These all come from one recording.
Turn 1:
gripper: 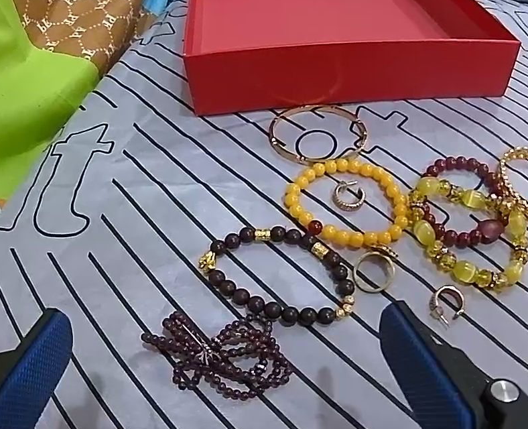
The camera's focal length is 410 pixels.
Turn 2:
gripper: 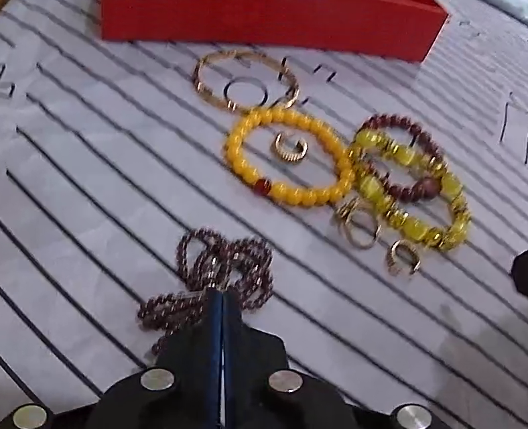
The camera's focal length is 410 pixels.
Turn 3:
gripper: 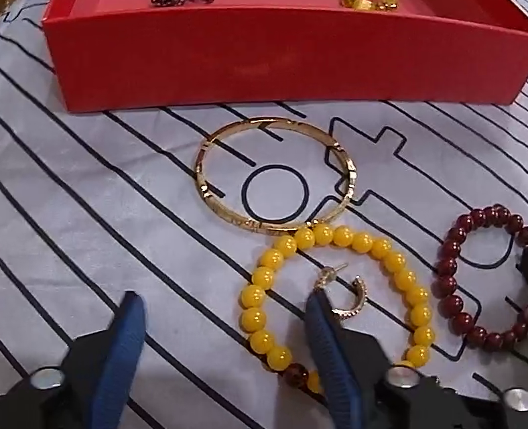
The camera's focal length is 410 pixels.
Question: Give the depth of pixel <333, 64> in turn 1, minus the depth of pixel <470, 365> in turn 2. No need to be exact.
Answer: 84 mm

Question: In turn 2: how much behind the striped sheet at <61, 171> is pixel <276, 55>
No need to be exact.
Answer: approximately 85 mm

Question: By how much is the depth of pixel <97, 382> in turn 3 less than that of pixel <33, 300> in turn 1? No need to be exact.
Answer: 113 mm

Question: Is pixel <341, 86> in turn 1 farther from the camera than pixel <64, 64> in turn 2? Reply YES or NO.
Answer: YES

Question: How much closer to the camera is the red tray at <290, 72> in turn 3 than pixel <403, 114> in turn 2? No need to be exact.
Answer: 89 mm

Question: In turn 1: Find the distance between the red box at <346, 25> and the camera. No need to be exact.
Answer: approximately 347 mm

